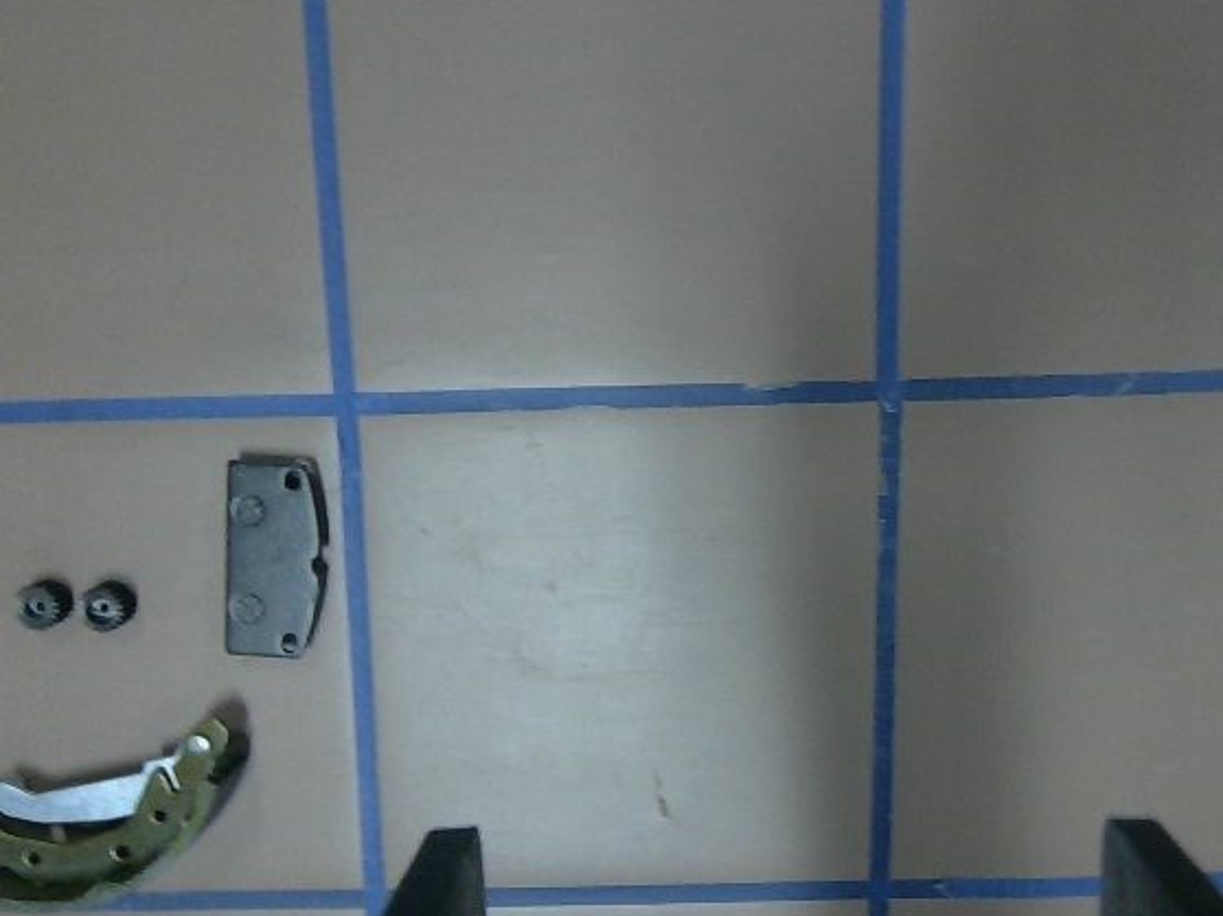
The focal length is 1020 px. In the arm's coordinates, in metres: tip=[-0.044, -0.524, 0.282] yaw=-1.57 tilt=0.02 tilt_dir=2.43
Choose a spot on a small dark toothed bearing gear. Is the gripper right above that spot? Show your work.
Small dark toothed bearing gear: pixel (110, 605)
Where the gripper would land: (746, 524)
Gap right in the picture ≈ -0.287 m
Gap up in the picture ≈ -0.030 m
Picture right, in the arm's axes = (cos(yaw), sin(yaw)) = (cos(-1.57), sin(-1.57)) = (0.001, -1.000)
Picture up, in the arm's axes = (-sin(yaw), cos(yaw)) = (1.000, 0.001)
Move = gap right · picture right + gap up · picture up = -0.287 · (0.001, -1.000) + (-0.030) · (1.000, 0.001) = (-0.030, 0.287) m
New position = tip + move = (-0.044, -0.524) + (-0.030, 0.287) = (-0.074, -0.237) m
Length of the move = √((-0.030)² + 0.287²) = 0.289 m
Lined up (within 0.02 m)? 0.289 ≥ 0.02, so no
